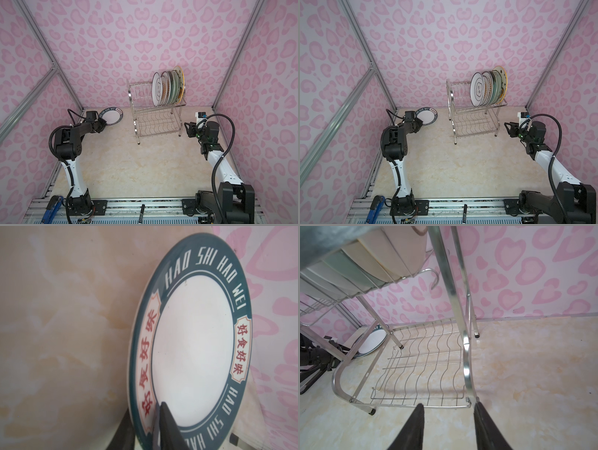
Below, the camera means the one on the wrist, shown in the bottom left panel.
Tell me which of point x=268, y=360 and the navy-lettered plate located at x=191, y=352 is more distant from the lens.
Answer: Point x=268, y=360
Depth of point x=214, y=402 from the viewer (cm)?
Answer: Approx. 16.1 cm
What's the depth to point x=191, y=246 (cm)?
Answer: Approx. 9.1 cm
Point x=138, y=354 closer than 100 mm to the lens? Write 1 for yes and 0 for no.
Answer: 1
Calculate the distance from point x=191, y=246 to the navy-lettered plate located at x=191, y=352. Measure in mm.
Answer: Approx. 85 mm
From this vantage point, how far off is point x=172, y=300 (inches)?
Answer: Approx. 4.1 in
